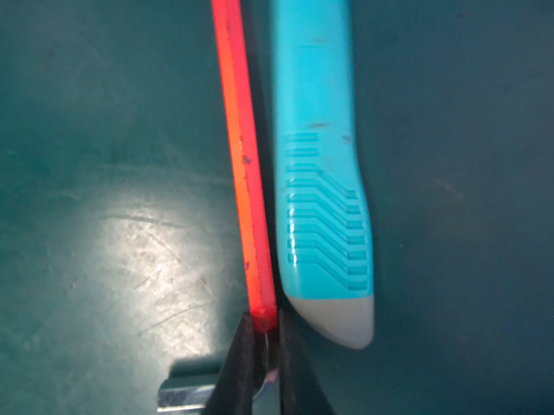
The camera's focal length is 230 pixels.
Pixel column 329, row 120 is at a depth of 8.5 cm.
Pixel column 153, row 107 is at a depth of 9.0 cm.
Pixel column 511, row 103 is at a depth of 9.8 cm.
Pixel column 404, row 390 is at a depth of 10.3 cm.
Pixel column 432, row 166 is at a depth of 9.8 cm.
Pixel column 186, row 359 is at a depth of 9.7 cm.
